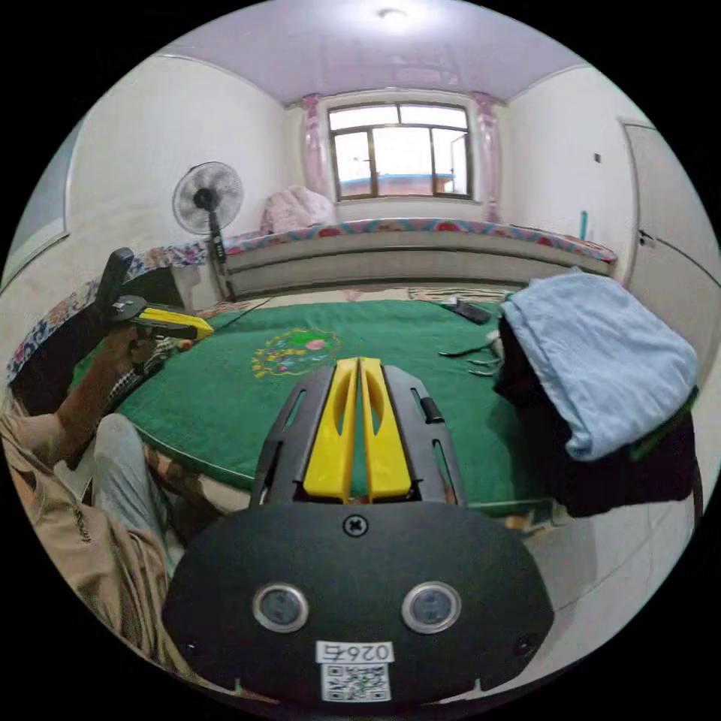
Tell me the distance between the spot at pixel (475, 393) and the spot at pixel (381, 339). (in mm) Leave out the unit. 365
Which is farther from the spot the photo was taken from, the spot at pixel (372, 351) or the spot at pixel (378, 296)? spot at pixel (378, 296)
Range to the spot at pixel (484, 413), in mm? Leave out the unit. 410
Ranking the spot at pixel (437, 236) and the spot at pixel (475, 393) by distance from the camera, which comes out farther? spot at pixel (437, 236)
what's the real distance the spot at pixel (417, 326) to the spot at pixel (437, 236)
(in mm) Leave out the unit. 1076
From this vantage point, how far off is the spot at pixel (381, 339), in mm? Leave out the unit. 716
